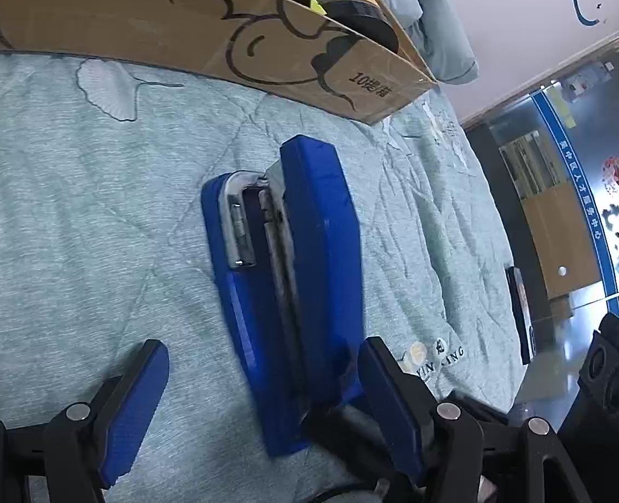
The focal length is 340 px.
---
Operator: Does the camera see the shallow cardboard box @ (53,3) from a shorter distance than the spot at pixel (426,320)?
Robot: yes
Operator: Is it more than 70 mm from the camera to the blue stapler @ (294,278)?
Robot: yes
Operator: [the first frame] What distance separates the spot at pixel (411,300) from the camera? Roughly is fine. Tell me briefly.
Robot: Approximately 246 mm.
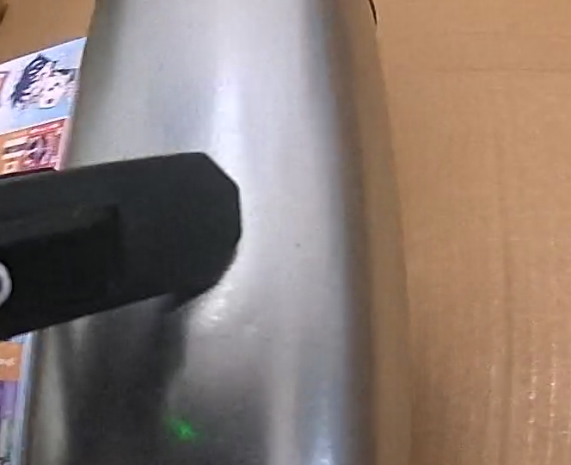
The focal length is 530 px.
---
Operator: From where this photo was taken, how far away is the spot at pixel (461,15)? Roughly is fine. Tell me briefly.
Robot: 210 mm or so.
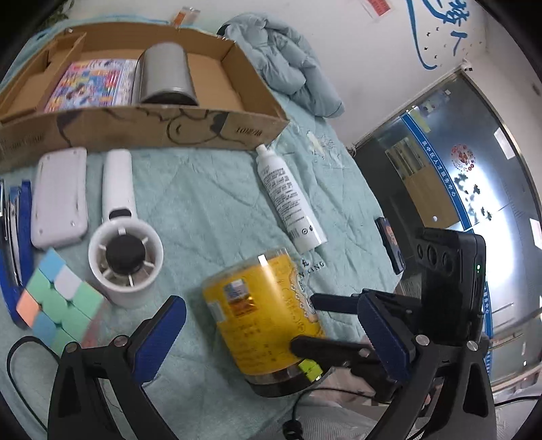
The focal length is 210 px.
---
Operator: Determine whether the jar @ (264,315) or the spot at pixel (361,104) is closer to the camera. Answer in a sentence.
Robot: That would be the jar @ (264,315).
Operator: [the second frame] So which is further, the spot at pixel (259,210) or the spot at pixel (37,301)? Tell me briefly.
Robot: Farther: the spot at pixel (259,210)
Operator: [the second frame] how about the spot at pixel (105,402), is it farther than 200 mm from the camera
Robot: no
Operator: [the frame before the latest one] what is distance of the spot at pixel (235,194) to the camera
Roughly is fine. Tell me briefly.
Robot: Roughly 90 mm.
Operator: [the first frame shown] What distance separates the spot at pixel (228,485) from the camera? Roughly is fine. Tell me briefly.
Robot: About 114 mm.
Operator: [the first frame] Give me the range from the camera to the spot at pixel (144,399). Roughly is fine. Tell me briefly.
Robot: About 86 mm.
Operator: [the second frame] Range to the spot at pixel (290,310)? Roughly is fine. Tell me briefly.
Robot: Around 87 mm.
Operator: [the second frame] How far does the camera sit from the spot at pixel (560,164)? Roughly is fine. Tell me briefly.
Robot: Roughly 174 mm.
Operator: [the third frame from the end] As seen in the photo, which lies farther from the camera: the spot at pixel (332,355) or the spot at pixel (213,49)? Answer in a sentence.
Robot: My answer is the spot at pixel (213,49).
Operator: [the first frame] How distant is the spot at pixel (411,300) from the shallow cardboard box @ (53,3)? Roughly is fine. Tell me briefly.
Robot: 284 mm or so.
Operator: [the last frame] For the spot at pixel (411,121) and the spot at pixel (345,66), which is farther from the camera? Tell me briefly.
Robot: The spot at pixel (411,121), by depth.
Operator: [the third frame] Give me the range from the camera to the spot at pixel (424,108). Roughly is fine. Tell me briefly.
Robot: Depth: 1617 mm.
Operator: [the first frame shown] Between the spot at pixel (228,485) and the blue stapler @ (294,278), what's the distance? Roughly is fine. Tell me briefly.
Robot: About 94 mm, straight-line.
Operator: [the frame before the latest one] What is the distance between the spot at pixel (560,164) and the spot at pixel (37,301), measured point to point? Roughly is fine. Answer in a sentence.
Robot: That's roughly 177 mm.
